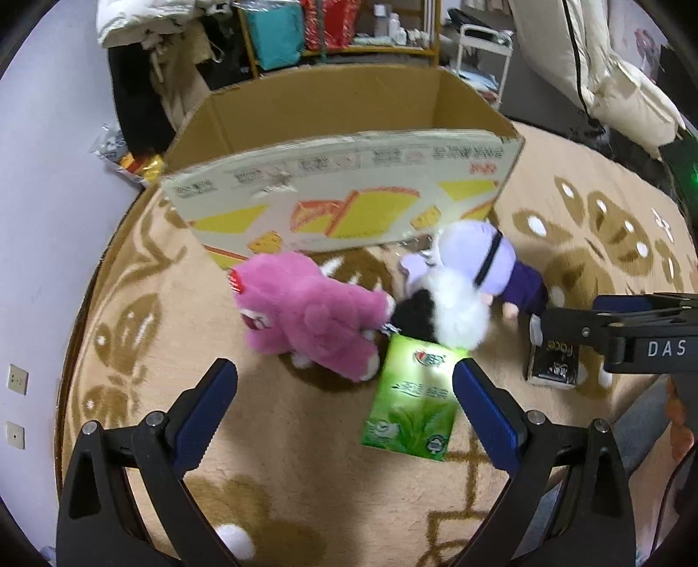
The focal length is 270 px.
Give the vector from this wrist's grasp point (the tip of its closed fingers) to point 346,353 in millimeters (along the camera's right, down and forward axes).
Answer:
(1, 8, 31)

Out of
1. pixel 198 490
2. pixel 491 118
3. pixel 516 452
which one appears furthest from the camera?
pixel 491 118

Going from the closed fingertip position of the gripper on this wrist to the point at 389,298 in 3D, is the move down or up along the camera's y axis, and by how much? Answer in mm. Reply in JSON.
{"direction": "up", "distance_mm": 26}

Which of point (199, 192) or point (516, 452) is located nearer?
point (516, 452)

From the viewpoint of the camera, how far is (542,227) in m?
0.237

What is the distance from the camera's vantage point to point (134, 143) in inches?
24.83

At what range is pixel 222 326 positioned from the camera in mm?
203

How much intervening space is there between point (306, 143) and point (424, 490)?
0.227 m

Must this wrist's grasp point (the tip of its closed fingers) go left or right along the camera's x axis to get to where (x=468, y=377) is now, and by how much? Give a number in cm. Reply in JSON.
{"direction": "right", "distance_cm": 4.8}

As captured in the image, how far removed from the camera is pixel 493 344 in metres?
0.184

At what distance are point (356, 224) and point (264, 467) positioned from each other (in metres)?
0.189

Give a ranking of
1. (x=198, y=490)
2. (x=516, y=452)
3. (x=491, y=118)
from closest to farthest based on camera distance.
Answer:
1. (x=516, y=452)
2. (x=198, y=490)
3. (x=491, y=118)

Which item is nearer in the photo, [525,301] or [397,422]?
[397,422]

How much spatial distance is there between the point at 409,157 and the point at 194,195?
133 mm

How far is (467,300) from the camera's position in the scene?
0.160 meters

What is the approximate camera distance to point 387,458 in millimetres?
153

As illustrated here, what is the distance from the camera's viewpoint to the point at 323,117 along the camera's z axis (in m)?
0.244

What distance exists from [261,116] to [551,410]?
1.252 feet

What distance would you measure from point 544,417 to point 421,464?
0.119 m

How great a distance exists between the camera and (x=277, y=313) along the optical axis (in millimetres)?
169

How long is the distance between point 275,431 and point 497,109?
1104 millimetres

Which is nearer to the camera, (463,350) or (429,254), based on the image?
(463,350)

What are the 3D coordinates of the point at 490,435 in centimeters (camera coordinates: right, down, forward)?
(4.8, 5.0, 6.9)

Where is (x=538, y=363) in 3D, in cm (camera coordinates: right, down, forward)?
(14.6, 5.9, 15.9)

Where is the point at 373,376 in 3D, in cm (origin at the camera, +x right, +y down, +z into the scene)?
(2.0, 6.5, 18.2)

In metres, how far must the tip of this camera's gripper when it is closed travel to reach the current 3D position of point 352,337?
0.034

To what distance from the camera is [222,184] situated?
0.140 m
